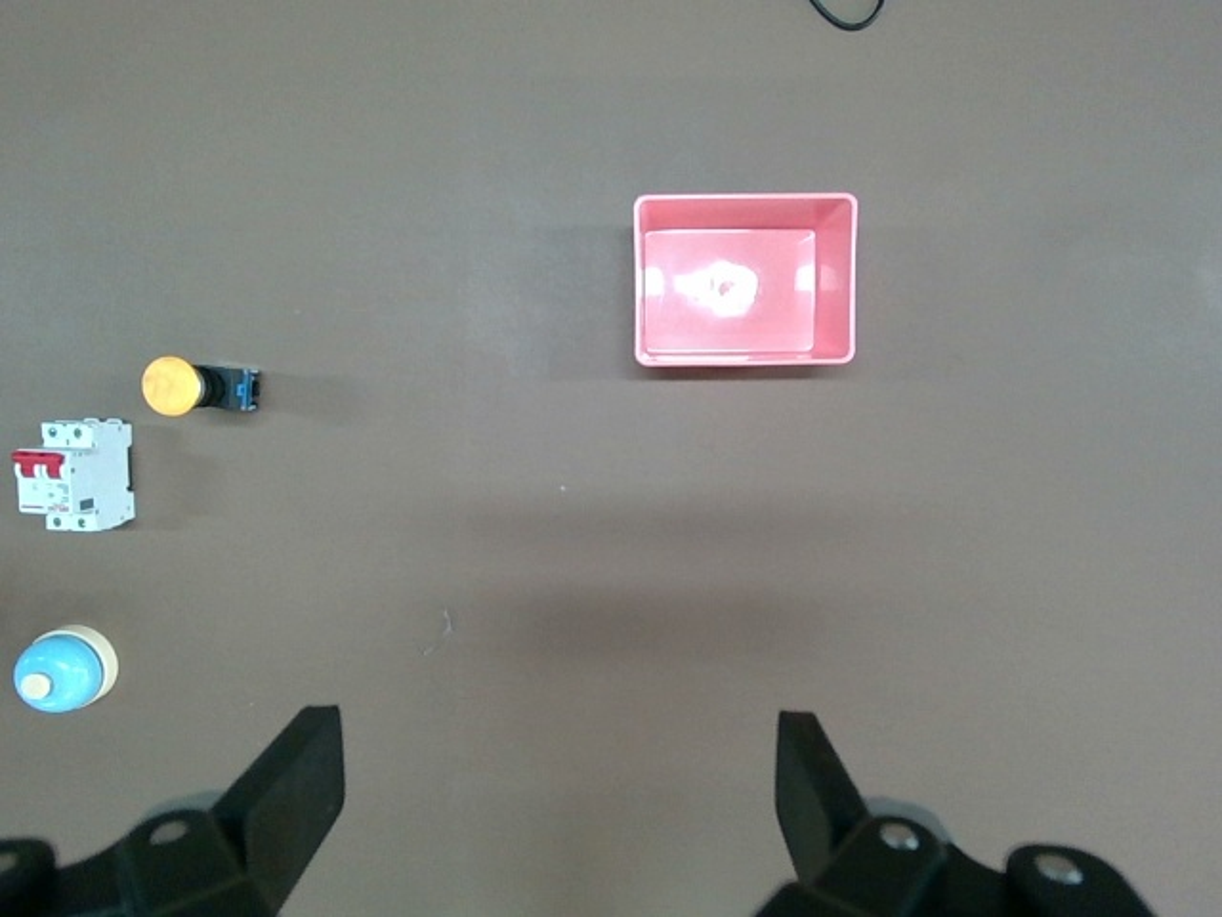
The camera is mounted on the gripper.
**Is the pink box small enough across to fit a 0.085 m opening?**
No.

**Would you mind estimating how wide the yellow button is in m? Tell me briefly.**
roughly 0.036 m

